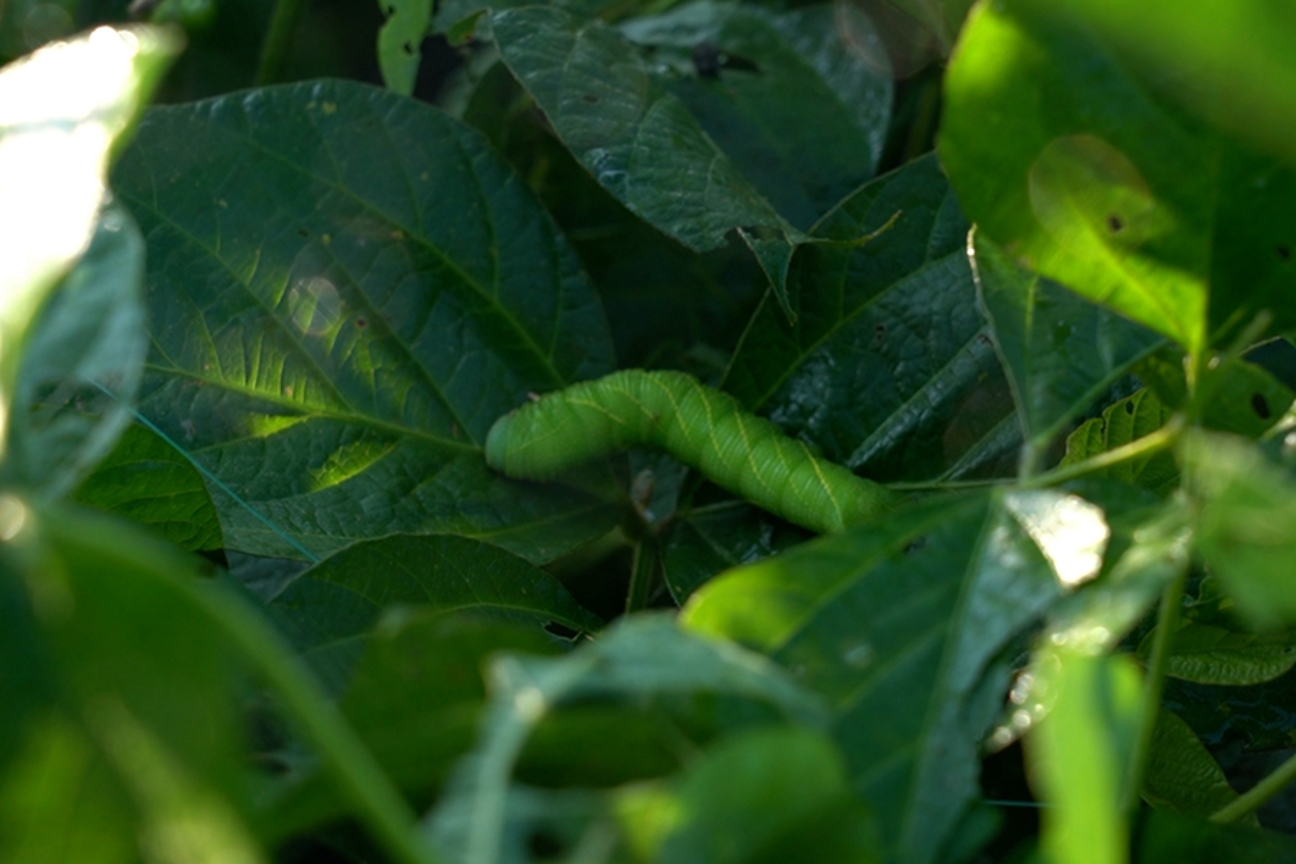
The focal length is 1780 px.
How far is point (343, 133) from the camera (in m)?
0.314
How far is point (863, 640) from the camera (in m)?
0.204
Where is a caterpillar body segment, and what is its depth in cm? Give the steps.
Pixel: (687, 441)
Opposite edges: (500, 418), (894, 496)
Apparent size = √((894 − 500)² + (496 − 418)²) = 402 px
Physical size ≈ 7.2 cm
Depth = focal length × physical size ÷ apparent size = 1780 × 7.2 ÷ 402 = 31.9 cm
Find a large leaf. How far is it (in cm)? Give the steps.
Pixel: (354, 316)
Opposite edges: (190, 108), (540, 558)
Apparent size = √((540 − 190)² + (558 − 108)²) = 570 px
Physical size ≈ 10.0 cm
Depth = focal length × physical size ÷ apparent size = 1780 × 10.0 ÷ 570 = 31.2 cm
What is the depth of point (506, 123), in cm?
37.0
